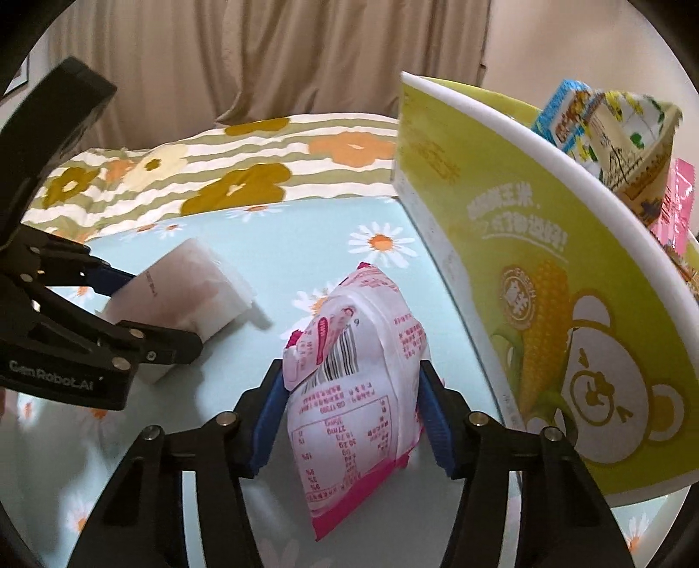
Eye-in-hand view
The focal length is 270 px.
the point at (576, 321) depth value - 2.8 in
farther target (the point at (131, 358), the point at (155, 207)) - the point at (155, 207)
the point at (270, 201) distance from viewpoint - 21.9 in
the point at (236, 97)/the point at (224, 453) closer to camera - the point at (224, 453)
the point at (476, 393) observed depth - 5.4 in
